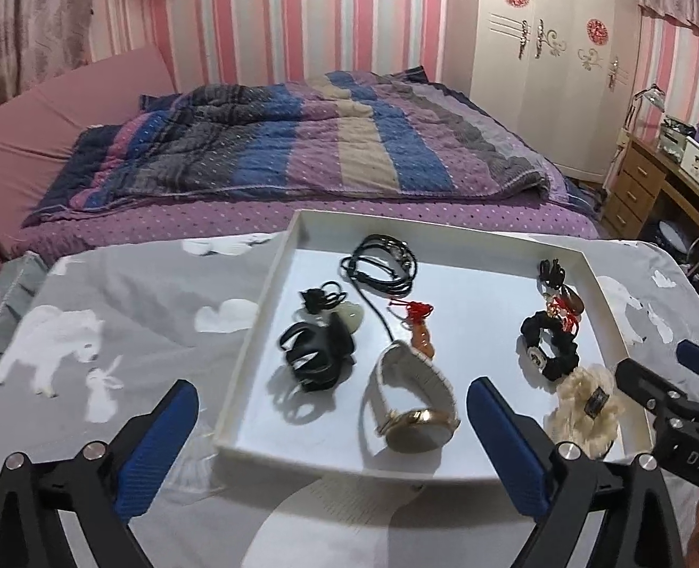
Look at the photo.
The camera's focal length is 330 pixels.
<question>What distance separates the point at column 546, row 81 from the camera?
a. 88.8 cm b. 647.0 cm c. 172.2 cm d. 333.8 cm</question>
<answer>c</answer>
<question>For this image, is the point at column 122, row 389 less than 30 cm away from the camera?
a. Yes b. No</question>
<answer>a</answer>
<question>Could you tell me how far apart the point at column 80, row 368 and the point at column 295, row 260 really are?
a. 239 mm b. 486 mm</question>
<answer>a</answer>
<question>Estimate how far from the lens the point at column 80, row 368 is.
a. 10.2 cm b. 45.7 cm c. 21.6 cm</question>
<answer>c</answer>
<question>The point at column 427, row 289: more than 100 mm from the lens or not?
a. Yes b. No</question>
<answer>a</answer>
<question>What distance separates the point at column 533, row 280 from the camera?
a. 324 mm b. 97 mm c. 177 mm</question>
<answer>a</answer>
